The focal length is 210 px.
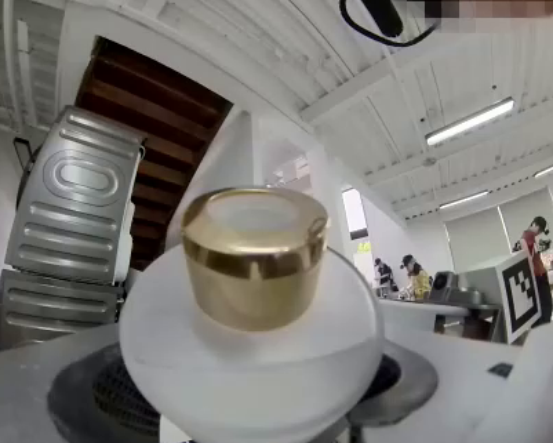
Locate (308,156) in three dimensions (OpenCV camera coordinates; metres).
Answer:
(0.373, -0.739, 2.323)

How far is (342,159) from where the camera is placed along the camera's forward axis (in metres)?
2.865

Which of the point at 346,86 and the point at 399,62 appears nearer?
the point at 399,62

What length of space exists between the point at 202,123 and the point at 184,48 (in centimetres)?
80.2

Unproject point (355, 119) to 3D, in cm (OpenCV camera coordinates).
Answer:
(95.1, -118.6, 225.7)

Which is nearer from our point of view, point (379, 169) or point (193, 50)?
point (193, 50)

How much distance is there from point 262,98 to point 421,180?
3.624 meters

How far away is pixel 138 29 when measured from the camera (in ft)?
2.805

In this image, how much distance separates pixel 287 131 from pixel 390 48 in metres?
1.243

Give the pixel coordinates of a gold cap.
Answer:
(254, 269)

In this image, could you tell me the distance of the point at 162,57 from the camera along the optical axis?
1102 mm

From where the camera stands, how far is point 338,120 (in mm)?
2267

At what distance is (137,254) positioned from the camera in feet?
7.795

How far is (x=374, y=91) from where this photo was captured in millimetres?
1703

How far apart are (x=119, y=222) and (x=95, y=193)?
17.8 cm

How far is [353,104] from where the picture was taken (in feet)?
6.104

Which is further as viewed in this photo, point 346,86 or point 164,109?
point 346,86

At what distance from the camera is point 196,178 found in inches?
85.67
